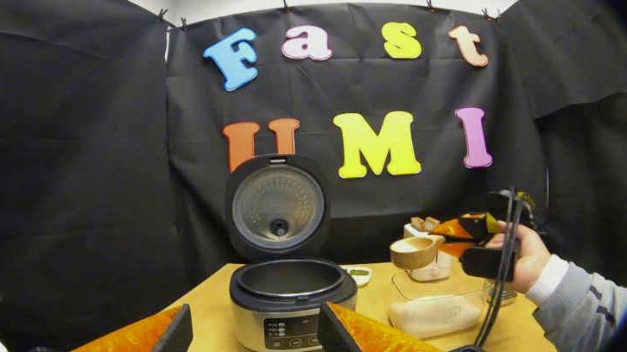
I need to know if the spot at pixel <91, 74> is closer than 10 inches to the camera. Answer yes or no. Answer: No.
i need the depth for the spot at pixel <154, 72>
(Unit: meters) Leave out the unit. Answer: 1.037
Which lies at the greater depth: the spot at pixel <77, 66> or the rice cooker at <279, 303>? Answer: spot at pixel <77, 66>
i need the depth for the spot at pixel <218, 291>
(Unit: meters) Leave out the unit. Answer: 0.734
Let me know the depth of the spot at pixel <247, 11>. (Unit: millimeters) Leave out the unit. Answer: 1245
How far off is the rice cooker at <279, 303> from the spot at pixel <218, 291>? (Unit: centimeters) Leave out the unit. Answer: 45.7
